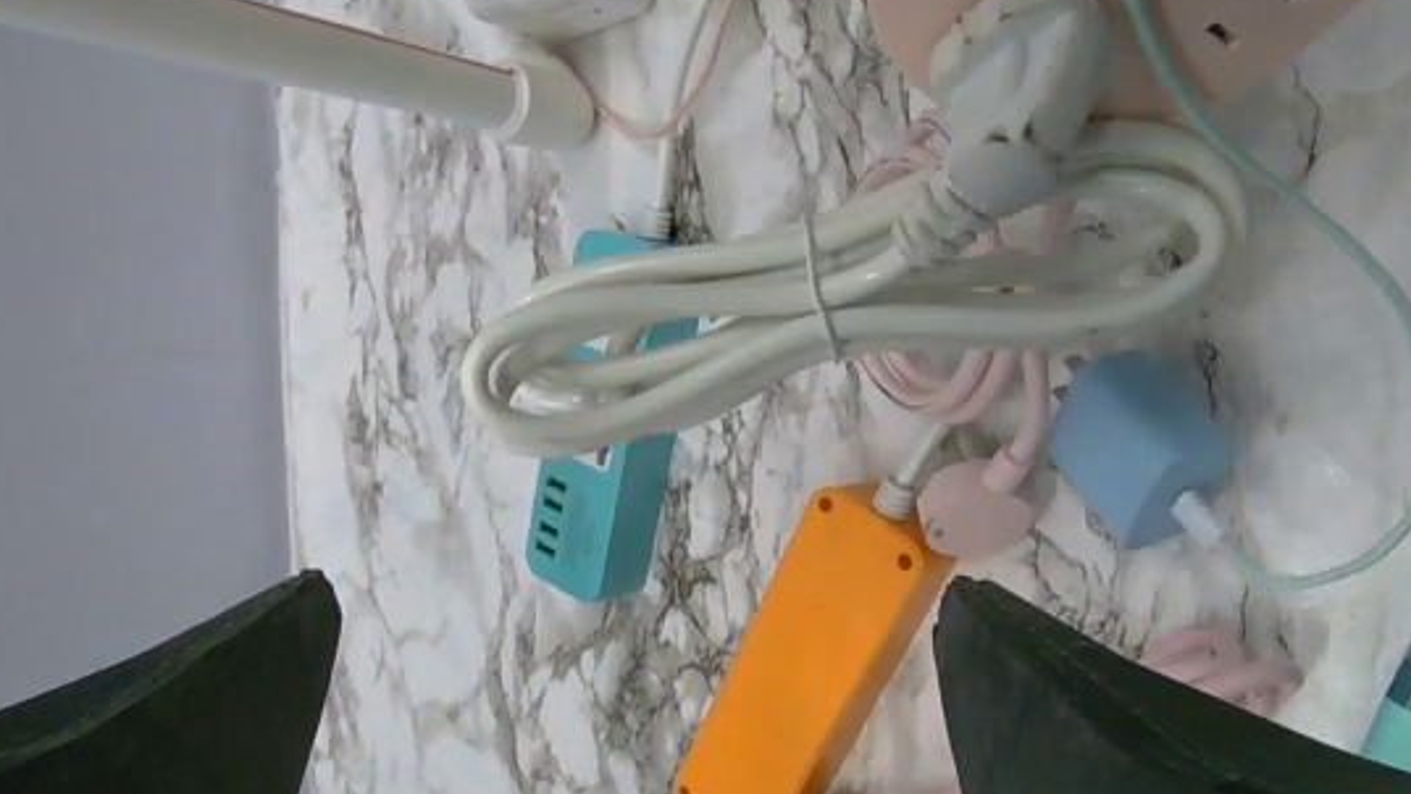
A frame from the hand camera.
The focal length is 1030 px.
If a grasp were aimed at the exact centre of this view, on which side of the blue plug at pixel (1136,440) would the gripper close, right or left? Answer: left
Would pulling the blue plug to the right bring it closer to the centre of the photo? Answer: no
